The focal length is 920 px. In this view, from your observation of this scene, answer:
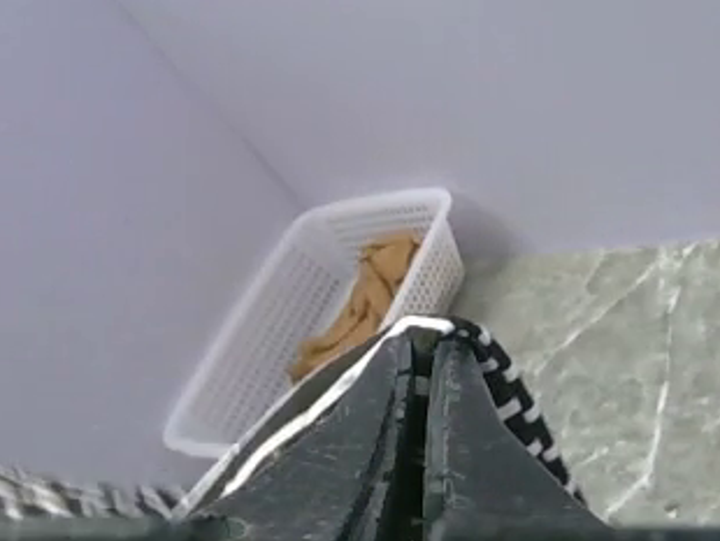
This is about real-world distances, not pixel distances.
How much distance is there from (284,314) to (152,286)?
0.167 metres

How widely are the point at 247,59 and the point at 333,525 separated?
94.6cm

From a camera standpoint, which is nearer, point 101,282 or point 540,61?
point 540,61

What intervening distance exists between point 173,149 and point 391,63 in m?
0.306

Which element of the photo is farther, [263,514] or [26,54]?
[26,54]

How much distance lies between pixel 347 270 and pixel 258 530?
3.575 feet

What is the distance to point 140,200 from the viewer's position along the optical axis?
102.7 cm

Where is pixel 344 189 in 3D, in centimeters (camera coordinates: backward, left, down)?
(-110.3, 1.6, -9.8)

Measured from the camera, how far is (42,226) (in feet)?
3.122

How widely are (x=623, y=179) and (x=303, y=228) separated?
1.435 feet

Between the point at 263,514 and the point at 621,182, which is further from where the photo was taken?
the point at 621,182

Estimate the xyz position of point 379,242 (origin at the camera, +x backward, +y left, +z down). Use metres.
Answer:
(-1.086, -0.025, -0.034)

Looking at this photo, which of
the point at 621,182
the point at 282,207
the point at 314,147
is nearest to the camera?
the point at 621,182

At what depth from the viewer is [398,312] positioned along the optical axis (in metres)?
0.916

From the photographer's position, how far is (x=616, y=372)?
818mm

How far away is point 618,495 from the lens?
731 mm

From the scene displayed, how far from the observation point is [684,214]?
850 mm

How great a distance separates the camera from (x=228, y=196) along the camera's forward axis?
43.66 inches

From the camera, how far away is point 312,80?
959mm

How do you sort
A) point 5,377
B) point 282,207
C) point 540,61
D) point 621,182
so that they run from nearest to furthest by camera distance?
point 540,61, point 621,182, point 5,377, point 282,207

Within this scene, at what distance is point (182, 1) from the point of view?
3.128 feet

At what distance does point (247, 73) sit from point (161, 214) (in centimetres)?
18.6

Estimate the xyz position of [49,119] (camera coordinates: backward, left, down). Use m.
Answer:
(-0.962, 0.313, -0.155)
